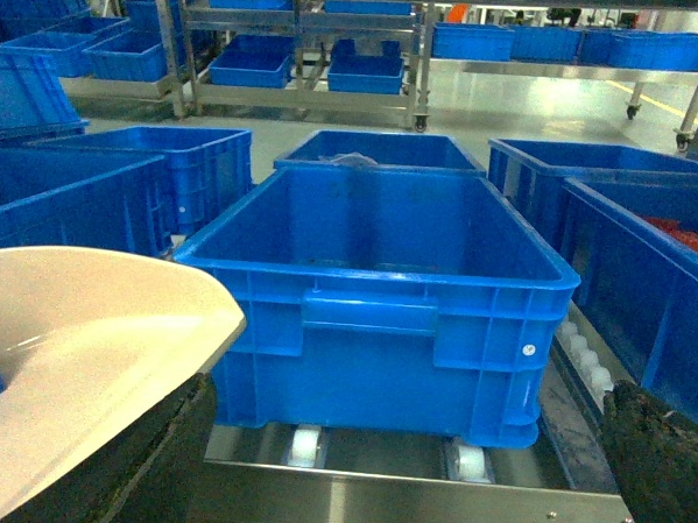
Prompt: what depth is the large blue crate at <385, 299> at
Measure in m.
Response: About 0.349 m

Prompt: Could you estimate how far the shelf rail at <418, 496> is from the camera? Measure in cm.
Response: About 35.1 cm

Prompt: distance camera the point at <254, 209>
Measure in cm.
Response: About 56.7 cm

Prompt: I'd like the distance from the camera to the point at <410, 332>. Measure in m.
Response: About 0.350 m

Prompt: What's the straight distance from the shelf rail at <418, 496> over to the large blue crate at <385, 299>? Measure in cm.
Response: About 15.4 cm

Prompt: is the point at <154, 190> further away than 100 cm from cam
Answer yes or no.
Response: No

